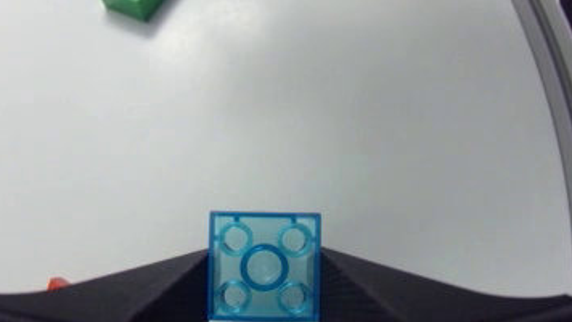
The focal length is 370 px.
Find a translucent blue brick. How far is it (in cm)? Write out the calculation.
Location: (265, 266)
Endpoints: (263, 321), (265, 213)
Size in the image = √((265 − 263)² + (321 − 213)²) = 108 px
Real size ≈ 3.0 cm
Depth = focal length × real size ÷ size in the image = 370 × 3.0 ÷ 108 = 10.3 cm
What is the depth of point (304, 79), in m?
0.169
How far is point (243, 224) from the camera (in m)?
0.101
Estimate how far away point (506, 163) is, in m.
0.160
